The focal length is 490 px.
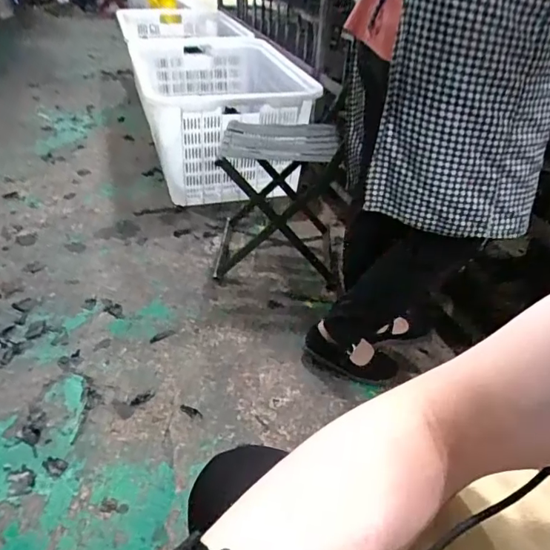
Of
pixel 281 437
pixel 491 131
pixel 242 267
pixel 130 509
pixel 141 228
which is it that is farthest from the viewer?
pixel 141 228

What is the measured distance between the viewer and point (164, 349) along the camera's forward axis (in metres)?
1.18

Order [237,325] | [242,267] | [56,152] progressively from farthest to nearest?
1. [56,152]
2. [242,267]
3. [237,325]

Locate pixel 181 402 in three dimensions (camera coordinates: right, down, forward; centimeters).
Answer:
(-19.8, 27.2, 104.3)

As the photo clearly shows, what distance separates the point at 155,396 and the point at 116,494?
0.23m

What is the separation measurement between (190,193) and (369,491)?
5.383 ft

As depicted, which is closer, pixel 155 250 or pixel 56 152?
pixel 155 250

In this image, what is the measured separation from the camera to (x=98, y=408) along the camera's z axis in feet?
3.39

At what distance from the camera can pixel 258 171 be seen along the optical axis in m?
1.80

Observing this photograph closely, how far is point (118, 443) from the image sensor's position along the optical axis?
0.95 metres

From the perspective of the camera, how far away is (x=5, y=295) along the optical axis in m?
1.39

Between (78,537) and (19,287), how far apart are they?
82.5cm

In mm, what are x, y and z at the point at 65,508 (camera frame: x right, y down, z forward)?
(-362, 403, 846)

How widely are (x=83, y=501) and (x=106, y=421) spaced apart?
175 mm

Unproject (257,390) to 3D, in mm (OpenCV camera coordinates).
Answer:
(-39, 257, 1092)

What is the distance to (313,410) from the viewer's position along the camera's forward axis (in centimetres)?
104.2

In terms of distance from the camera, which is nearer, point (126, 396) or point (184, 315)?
point (126, 396)

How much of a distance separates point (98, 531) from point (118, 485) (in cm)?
8.4

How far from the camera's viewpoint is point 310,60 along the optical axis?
217.1 centimetres

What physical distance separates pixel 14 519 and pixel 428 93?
0.96m

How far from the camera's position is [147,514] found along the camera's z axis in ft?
2.76

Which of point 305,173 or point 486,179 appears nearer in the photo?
point 486,179

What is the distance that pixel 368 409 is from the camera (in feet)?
1.14
